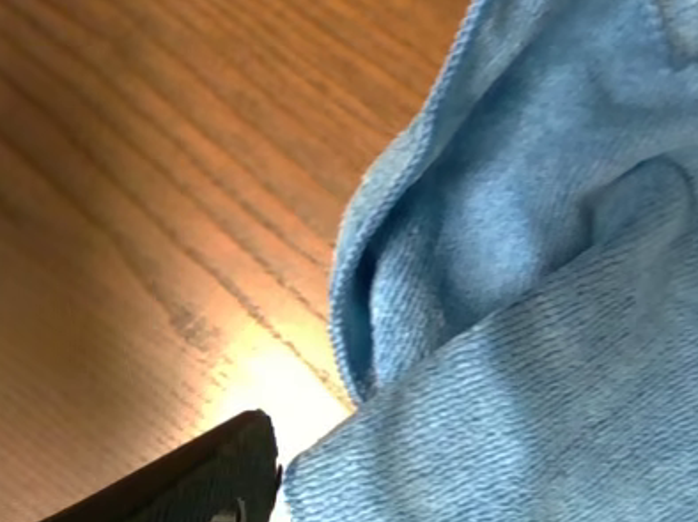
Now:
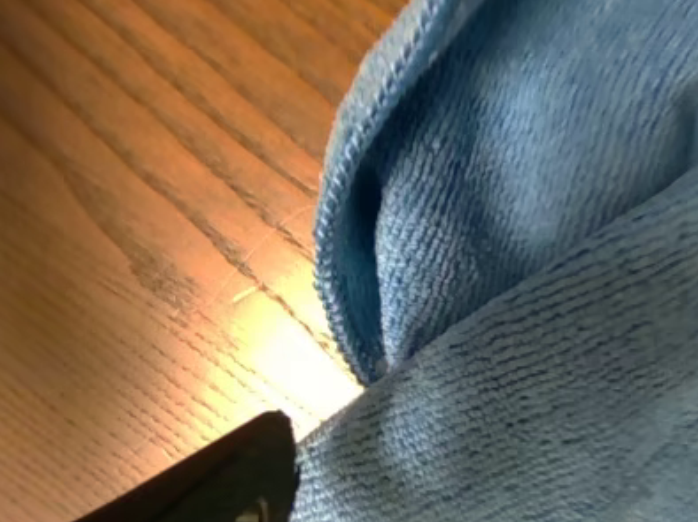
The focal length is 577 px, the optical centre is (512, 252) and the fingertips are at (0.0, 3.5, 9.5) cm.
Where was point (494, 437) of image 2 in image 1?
[455, 430]
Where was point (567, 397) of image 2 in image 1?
[505, 401]
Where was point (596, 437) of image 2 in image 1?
[525, 430]
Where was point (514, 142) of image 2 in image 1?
[469, 228]
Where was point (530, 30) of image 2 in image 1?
[481, 152]
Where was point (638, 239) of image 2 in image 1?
[550, 295]
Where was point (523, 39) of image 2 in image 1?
[476, 158]
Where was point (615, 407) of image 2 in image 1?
[538, 409]
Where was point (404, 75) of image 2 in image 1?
[399, 189]
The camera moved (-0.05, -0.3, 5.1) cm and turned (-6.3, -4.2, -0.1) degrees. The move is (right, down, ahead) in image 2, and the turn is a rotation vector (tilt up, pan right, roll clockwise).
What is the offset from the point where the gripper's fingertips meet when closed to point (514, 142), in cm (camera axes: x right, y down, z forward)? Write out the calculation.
Match in image 1: (469, 228)
Lens distortion: small
Corrected for the turn = (469, 228) rotated by (6.3, 4.2, 0.1) degrees = (511, 164)
Shift in y = 164 - 142 = 22 px
Pixels from centre = 164 - 252 = -88 px
Depth = (focal length · move down - pixels from centre · move ahead) / shift = (577 · (-0.3) - (-88) · 5.1) / 22 = (-173.1 - (-448.8)) / 22 = 275.7 / 22 = 12.5 cm
Right of the camera = (x - centre x) · depth / focal length = (514 - 512) · 12.5 / 577 = 0.0 cm
Down from the camera = (y - centre y) · depth / focal length = (142 - 252) · 12.5 / 577 = -2.4 cm
From the fingertips = (right, down, depth) - fingertips = (0.0, -2.4, 12.5) - (0.0, 3.5, 9.5) = (0.0, -5.9, 3.0) cm
Between the fingers? no
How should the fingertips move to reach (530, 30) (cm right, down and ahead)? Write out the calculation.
Match in image 1: (481, 152)
Lens distortion: small
Corrected for the turn = (481, 152) rotated by (6.3, 4.2, 0.1) degrees = (523, 85)
Shift in y = 85 - 30 = 55 px
Pixels from centre = 85 - 252 = -167 px
Depth = (focal length · move down - pixels from centre · move ahead) / shift = (577 · (-0.3) - (-167) · 5.1) / 55 = (-173.1 - (-851.7)) / 55 = 678.6 / 55 = 12.3 cm
Right of the camera = (x - centre x) · depth / focal length = (530 - 512) · 12.3 / 577 = 0.4 cm
Down from the camera = (y - centre y) · depth / focal length = (30 - 252) · 12.3 / 577 = -4.7 cm
From the fingertips = (right, down, depth) - fingertips = (0.4, -4.7, 12.3) - (0.0, 3.5, 9.5) = (0.4, -8.2, 2.8) cm
Between the fingers? no
